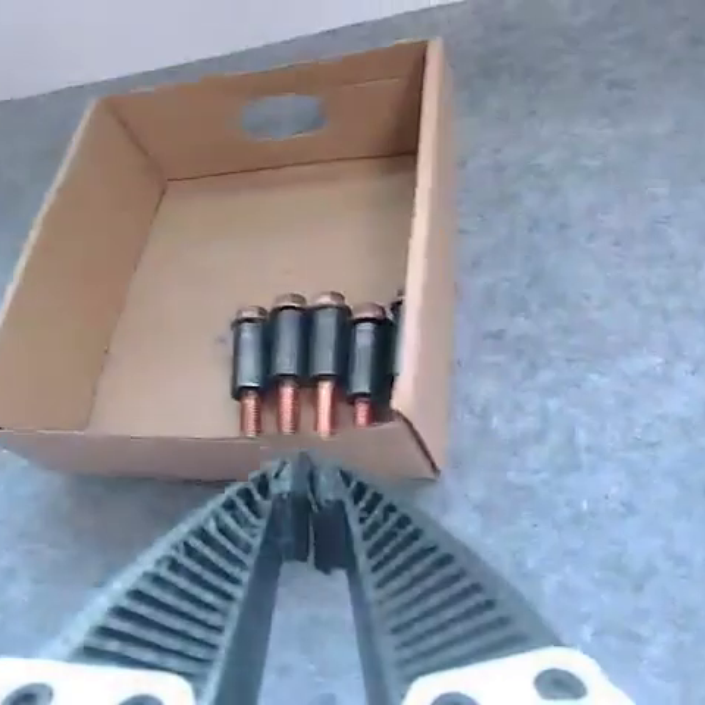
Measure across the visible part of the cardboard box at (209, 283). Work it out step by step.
True span ≈ 19.1 cm
Edges: (208, 78), (211, 478)
Apparent span = √((211 - 208)² + (478 - 78)²) = 400 px
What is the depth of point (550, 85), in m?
0.342
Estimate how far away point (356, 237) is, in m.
0.337
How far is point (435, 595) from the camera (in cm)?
8.9
